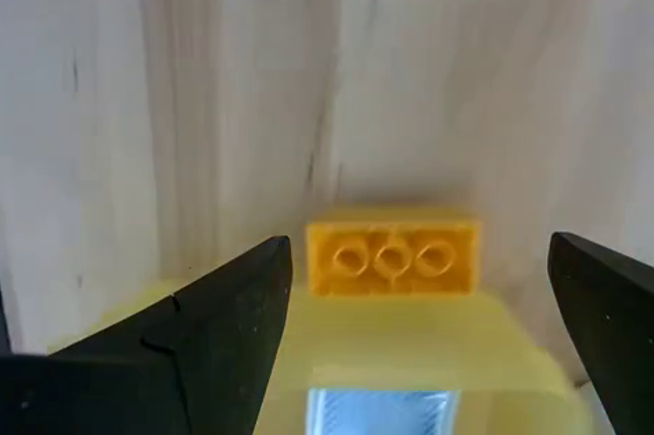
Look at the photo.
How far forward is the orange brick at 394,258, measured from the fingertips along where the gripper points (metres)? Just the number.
0.055
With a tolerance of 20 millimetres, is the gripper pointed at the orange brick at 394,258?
nope
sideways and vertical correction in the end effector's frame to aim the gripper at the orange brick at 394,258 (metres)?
left by 0.009, then down by 0.030
